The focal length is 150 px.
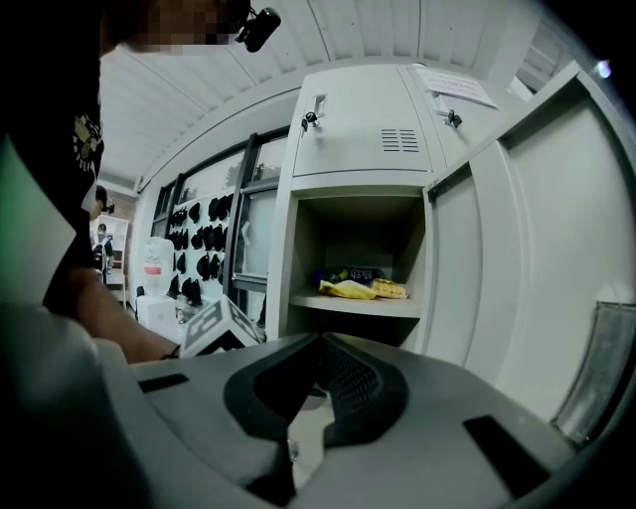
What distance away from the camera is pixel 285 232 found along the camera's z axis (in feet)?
0.904

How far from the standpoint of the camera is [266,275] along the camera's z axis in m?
1.163

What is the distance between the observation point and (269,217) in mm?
1201

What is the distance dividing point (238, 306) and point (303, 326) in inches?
47.16

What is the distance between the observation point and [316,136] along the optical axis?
27.4cm

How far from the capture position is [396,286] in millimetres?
343

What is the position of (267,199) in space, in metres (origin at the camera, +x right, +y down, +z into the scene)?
(-0.454, -0.495, 1.217)

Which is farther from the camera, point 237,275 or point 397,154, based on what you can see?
point 237,275

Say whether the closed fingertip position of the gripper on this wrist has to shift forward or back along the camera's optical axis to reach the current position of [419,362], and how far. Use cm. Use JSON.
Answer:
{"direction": "back", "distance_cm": 4.9}

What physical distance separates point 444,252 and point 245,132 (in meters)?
1.946

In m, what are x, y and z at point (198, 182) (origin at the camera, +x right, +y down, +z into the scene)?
(-1.739, -1.058, 1.671)

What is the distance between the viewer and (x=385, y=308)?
0.266 m

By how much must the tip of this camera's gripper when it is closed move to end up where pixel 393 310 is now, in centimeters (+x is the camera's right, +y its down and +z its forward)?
(14.5, 5.0, 15.5)

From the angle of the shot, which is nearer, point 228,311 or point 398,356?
point 398,356

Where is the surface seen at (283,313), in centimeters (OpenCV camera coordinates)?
(-7.1, 11.1, 27.8)

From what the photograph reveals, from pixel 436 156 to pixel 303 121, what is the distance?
26.5 cm

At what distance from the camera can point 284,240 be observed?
27.5 cm

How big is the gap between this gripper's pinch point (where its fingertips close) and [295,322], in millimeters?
261

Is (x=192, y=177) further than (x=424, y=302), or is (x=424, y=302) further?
(x=192, y=177)

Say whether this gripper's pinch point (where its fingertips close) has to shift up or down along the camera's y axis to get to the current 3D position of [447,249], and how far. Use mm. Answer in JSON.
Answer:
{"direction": "up", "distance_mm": 64}

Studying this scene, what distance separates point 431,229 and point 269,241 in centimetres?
115.1

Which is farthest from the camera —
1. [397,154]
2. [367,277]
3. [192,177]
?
[192,177]

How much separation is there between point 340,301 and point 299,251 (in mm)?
162

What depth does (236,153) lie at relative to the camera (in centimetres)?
144.6

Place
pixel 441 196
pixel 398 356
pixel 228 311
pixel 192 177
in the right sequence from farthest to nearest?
pixel 192 177
pixel 441 196
pixel 228 311
pixel 398 356

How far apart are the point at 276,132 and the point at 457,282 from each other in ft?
5.866

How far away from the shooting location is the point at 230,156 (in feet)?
4.854
